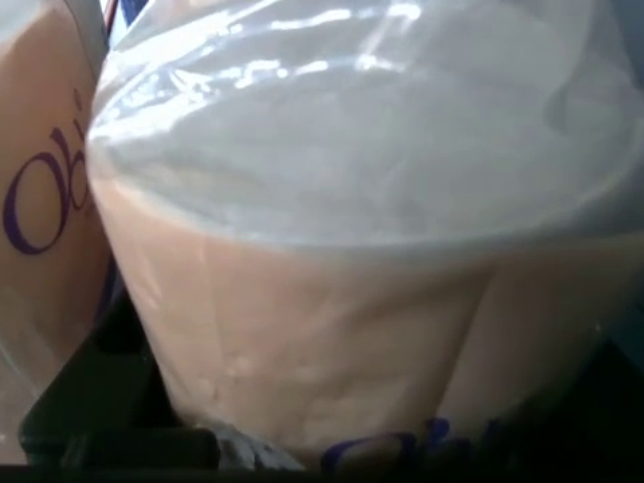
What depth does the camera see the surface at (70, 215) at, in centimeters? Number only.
10.1
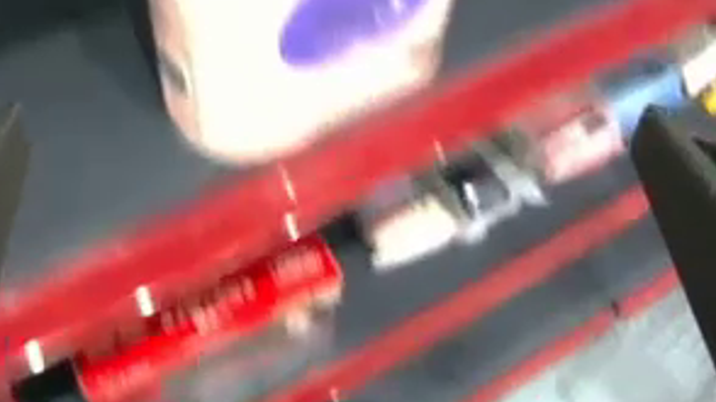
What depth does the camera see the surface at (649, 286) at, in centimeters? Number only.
136.4
